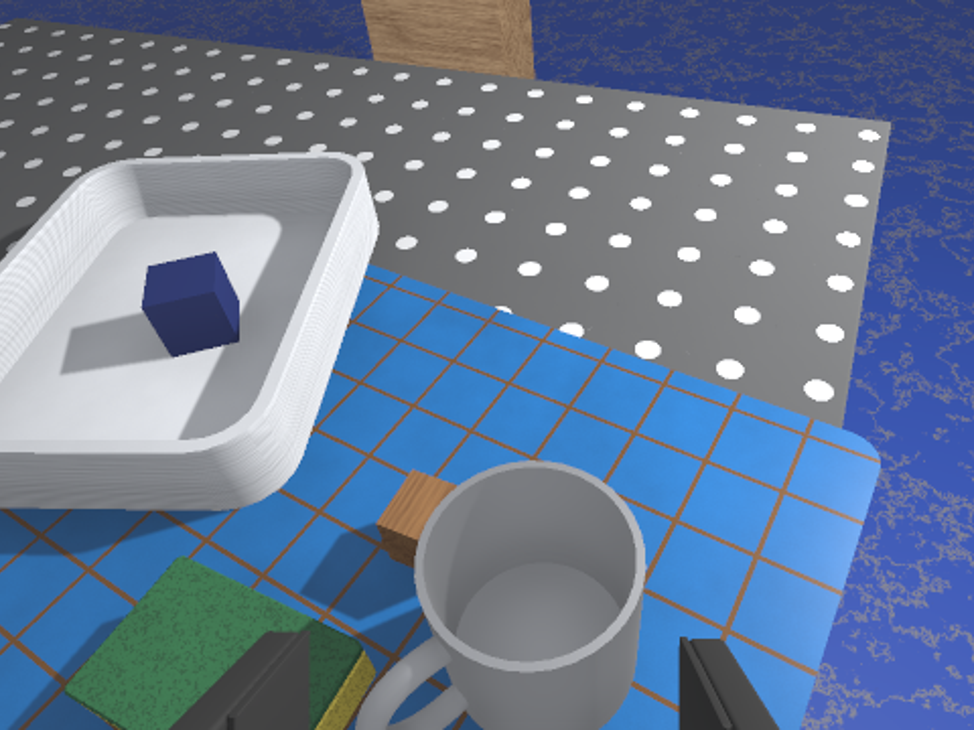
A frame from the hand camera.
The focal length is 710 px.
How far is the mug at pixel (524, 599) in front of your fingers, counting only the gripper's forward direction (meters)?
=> Roughly 0.160 m ahead of the tips.
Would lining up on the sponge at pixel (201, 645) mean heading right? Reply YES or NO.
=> NO
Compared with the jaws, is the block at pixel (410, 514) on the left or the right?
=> Looks like left.
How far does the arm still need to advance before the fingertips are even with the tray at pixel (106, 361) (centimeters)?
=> About 28.0 cm, forward only.
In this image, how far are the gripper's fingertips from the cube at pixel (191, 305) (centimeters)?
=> Close to 33.5 cm.
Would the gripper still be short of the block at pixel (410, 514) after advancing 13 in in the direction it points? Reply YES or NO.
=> NO
